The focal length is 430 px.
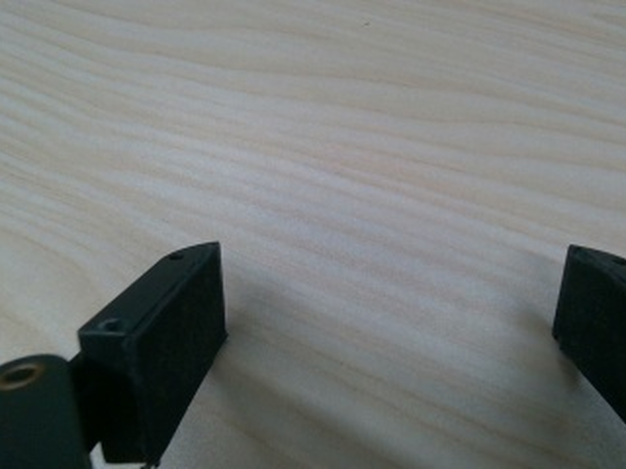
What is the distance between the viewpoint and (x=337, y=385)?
96 millimetres

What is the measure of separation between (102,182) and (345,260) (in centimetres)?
7.5

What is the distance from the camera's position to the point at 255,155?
5.14 inches

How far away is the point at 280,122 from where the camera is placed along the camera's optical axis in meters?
0.14

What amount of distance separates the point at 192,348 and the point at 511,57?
14.2cm

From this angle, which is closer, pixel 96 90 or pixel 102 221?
pixel 102 221

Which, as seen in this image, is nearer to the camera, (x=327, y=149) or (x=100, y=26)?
(x=327, y=149)

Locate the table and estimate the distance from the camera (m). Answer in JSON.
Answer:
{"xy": [374, 147], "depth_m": 0.129}

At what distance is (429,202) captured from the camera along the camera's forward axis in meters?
0.12

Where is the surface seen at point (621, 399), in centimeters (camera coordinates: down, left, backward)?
(2.8, -5.2, -6.7)

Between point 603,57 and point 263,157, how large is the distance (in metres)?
0.12

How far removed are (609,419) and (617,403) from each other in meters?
0.03

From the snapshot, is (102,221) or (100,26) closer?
(102,221)

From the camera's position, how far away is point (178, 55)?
155 mm

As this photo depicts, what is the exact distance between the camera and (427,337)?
9.9cm

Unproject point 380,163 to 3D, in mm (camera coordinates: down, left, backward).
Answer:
(-21, -20, -126)

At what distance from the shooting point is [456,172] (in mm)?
122

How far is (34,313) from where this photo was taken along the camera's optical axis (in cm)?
11.0
